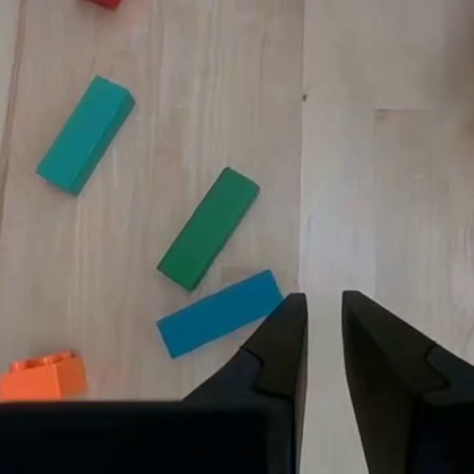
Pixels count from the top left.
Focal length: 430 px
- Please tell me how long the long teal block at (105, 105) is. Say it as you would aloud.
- Seven centimetres
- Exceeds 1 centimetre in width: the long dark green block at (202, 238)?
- Yes
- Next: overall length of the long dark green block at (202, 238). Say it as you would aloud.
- Seven centimetres
